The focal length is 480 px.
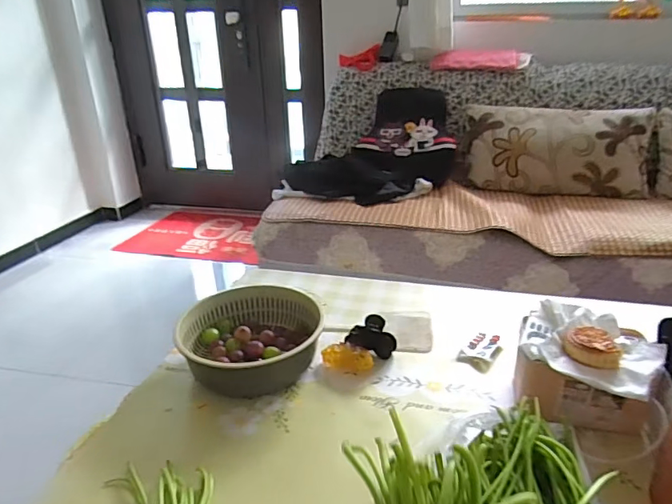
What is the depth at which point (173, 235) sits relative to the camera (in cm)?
262.9

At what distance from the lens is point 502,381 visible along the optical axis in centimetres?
72.2

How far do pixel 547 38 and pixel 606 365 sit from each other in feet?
6.32

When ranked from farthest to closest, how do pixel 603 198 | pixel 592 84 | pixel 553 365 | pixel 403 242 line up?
1. pixel 592 84
2. pixel 603 198
3. pixel 403 242
4. pixel 553 365

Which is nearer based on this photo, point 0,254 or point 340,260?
point 340,260

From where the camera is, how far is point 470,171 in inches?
74.19

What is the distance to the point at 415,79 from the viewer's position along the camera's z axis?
2048 mm

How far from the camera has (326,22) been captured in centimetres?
229.2

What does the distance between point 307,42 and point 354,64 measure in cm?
49.4

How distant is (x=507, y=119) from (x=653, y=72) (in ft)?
2.06

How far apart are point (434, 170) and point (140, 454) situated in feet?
4.79

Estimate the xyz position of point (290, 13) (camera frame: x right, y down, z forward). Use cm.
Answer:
(-23.7, -127.1, 258.1)

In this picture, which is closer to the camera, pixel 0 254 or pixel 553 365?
pixel 553 365

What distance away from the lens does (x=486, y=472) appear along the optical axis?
50.5 centimetres

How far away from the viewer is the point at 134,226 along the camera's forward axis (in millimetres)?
2762

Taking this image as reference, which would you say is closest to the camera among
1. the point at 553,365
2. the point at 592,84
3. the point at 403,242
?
the point at 553,365

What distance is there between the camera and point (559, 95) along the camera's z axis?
1878 millimetres

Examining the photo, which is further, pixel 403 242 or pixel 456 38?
pixel 456 38

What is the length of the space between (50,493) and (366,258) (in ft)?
3.31

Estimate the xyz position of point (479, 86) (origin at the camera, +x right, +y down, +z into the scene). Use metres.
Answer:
(0.593, -0.684, 1.959)

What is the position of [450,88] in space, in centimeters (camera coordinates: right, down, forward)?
(48.3, -68.5, 199.8)

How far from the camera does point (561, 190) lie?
67.26 inches

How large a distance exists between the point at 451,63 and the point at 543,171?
66.6 cm
